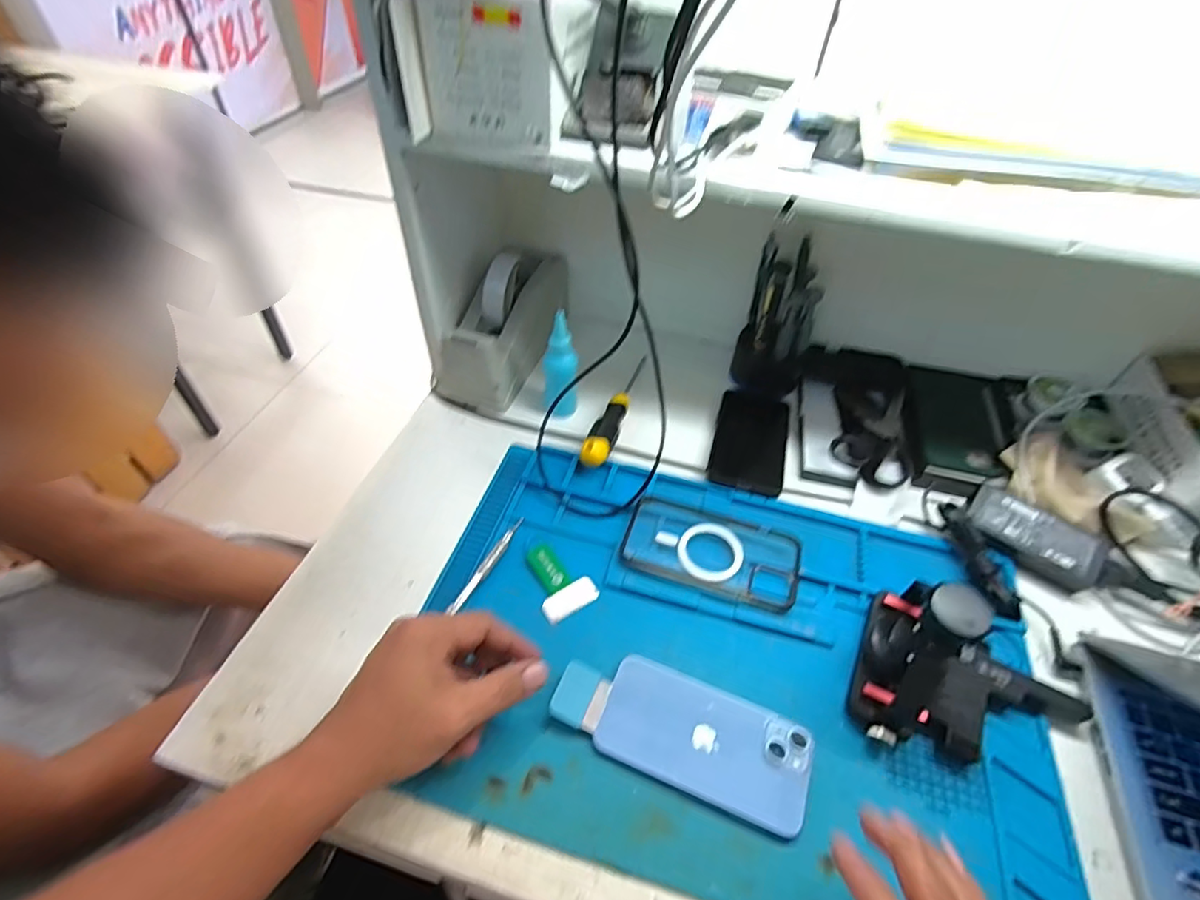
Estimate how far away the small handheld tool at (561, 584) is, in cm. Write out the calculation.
Edges: (535, 545), (576, 612)
Actual span parallel to the image plane ≈ 6.7 cm
Span in the image = sqrt((576 - 535)^2 + (612 - 545)^2) = 79 px
Focal length ≈ 570 px
Distance from the camera = focal length * actual span / span in the image = 570 * 6.7 / 79 = 48.3 cm
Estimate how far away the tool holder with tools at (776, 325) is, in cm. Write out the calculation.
Edges: (808, 235), (762, 395)
Actual span parallel to the image plane ≈ 18.3 cm
Span in the image = sqrt((808 - 762)^2 + (395 - 235)^2) = 166 px
Distance from the camera = focal length * actual span / span in the image = 570 * 18.3 / 166 = 62.8 cm
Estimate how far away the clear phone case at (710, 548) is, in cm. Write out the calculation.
Edges: (626, 529), (798, 579)
Actual span parallel to the image plane ≈ 16.0 cm
Span in the image = sqrt((798 - 626)^2 + (579 - 529)^2) = 179 px
Distance from the camera = focal length * actual span / span in the image = 570 * 16.0 / 179 = 50.9 cm
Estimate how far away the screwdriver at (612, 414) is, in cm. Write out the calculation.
Edges: (644, 356), (589, 469)
Actual span parallel to the image plane ≈ 13.7 cm
Span in the image = sqrt((644 - 589)^2 + (469 - 356)^2) = 126 px
Distance from the camera = focal length * actual span / span in the image = 570 * 13.7 / 126 = 62.0 cm
